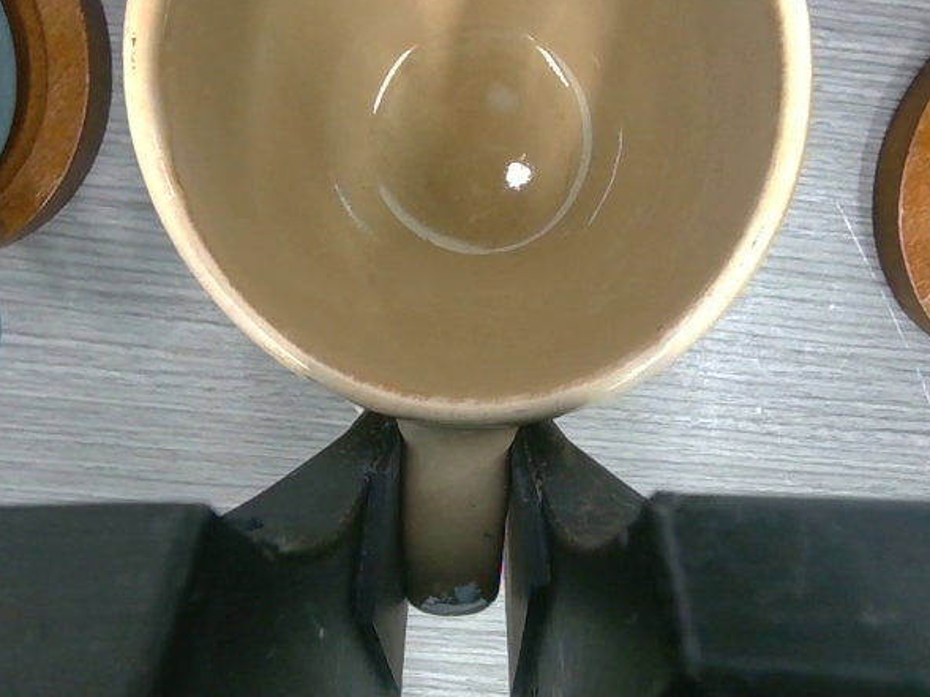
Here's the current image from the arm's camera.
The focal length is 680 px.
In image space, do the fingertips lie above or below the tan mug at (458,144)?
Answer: below
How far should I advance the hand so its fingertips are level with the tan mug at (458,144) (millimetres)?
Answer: 40 millimetres
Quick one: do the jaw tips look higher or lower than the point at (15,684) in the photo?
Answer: higher
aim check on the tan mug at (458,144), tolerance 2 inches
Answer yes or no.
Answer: yes
